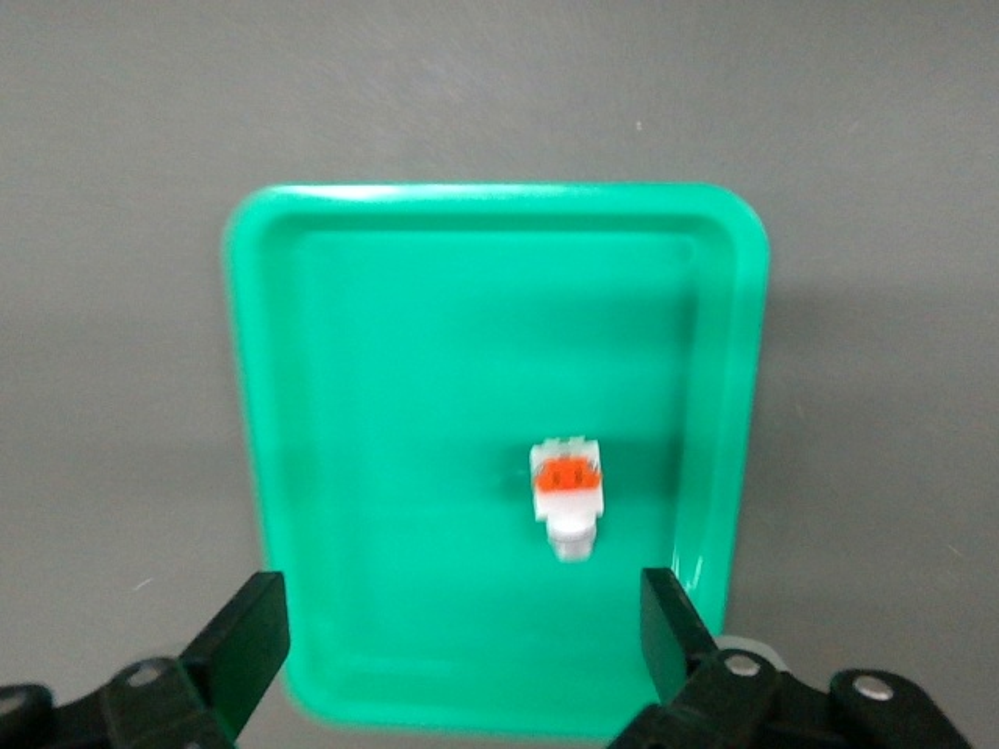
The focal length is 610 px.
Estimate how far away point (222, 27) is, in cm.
29.3
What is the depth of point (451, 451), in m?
0.352
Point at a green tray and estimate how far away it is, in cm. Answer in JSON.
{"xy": [431, 328], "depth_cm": 33.0}
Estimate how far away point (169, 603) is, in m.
0.400
